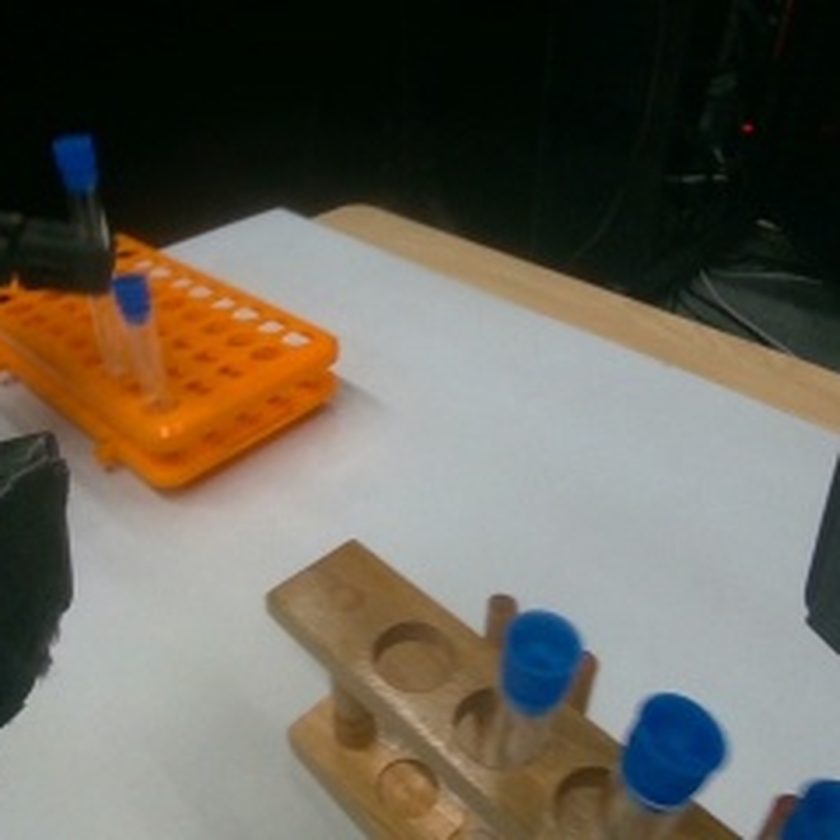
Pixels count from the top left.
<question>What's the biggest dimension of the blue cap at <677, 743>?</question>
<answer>0.8 inches.</answer>
